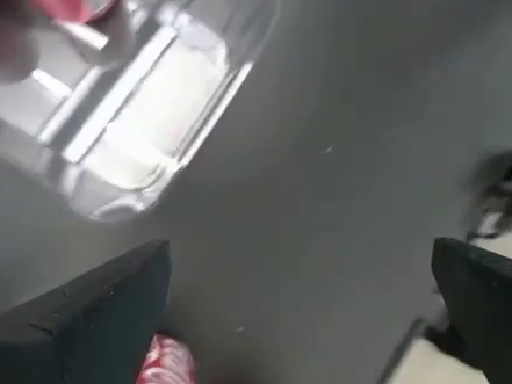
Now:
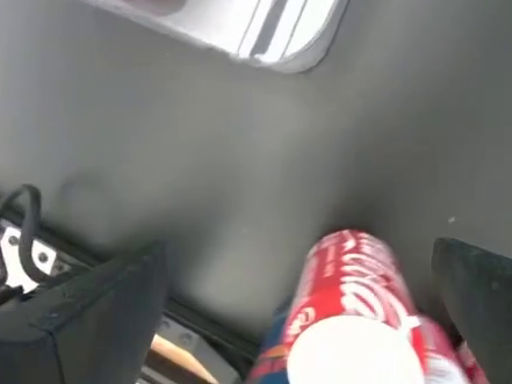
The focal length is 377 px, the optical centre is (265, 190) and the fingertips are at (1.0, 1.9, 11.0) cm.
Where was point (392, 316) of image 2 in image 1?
out of view
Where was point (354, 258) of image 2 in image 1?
[155, 372]
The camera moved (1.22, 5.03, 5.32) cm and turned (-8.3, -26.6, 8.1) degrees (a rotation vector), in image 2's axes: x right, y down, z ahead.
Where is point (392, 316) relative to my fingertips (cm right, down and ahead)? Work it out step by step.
Same point in image 1: out of view, so can't triangulate
Depth: about 15.6 cm
Right of the camera = (x - centre x) * depth / focal length = (392 - 265) * 15.6 / 377 = 5.3 cm
Down from the camera = (y - centre y) * depth / focal length = (316 - 190) * 15.6 / 377 = 5.2 cm
From the fingertips = (right, down, depth) - fingertips = (5.3, 5.2, 15.6) - (1.0, 1.9, 11.0) = (4.3, 3.3, 4.6) cm
Would the fingertips close on that exact spot? no
